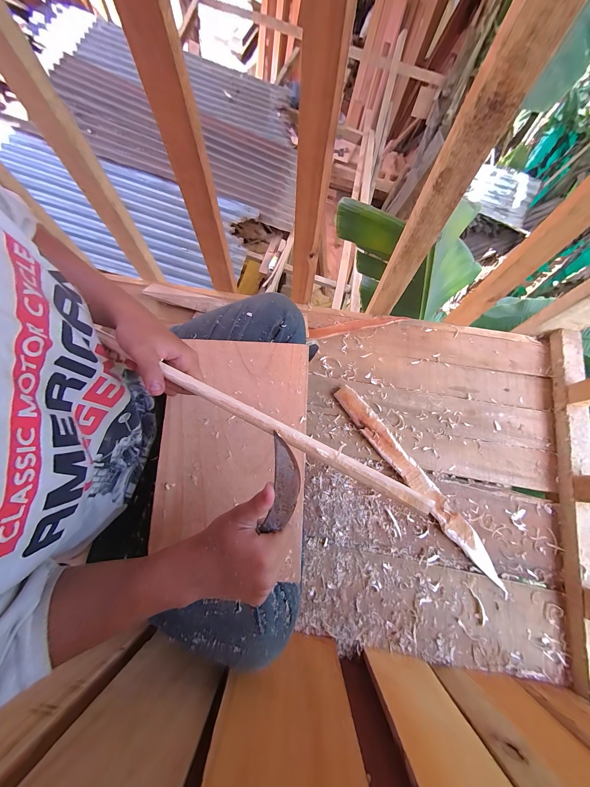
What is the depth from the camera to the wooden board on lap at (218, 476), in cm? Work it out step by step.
Opposite edges: (291, 345), (277, 580)
Real span across the line of sight ≈ 33.6 cm
Apparent span = √((291 - 277)² + (580 - 345)²) = 235 px
Focal length ≈ 280 px
Distance from the camera = focal length · real span / apparent span = 280 · 33.6 / 235 = 40.0 cm
